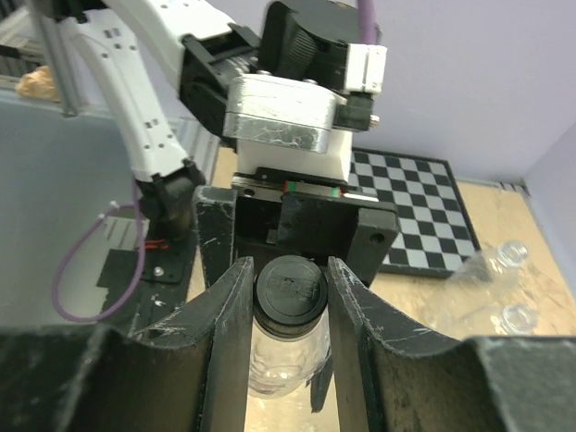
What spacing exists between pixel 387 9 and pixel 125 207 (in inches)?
21.54

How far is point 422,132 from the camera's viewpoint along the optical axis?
792 mm

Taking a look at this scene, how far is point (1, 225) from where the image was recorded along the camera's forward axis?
0.558 metres

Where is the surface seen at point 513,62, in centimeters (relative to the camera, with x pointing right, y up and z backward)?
(41.9, 28.6, -66.6)

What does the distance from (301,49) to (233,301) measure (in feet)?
0.517

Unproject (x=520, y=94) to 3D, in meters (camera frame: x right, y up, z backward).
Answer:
(0.467, 0.243, -0.717)

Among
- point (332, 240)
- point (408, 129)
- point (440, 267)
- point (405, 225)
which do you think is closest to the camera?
point (332, 240)

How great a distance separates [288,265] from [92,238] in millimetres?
535

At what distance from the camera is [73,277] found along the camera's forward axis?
52.7 centimetres

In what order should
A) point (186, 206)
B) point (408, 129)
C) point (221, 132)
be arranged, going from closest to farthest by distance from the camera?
point (221, 132)
point (186, 206)
point (408, 129)

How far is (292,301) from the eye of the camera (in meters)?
0.123

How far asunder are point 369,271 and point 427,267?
18.79 inches

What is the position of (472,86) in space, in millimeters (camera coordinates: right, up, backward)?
(362, 254, -705)

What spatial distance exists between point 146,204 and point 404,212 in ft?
1.523

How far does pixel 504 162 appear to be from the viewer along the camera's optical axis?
2.805 feet

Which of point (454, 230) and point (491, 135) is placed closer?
point (454, 230)

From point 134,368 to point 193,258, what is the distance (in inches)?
22.30

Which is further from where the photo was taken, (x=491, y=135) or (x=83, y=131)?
(x=491, y=135)

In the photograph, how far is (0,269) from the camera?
20.27 inches

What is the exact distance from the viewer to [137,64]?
43.2 cm

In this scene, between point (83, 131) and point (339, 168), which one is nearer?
point (339, 168)

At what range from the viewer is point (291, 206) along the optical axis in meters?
0.194

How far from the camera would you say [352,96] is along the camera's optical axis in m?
0.148
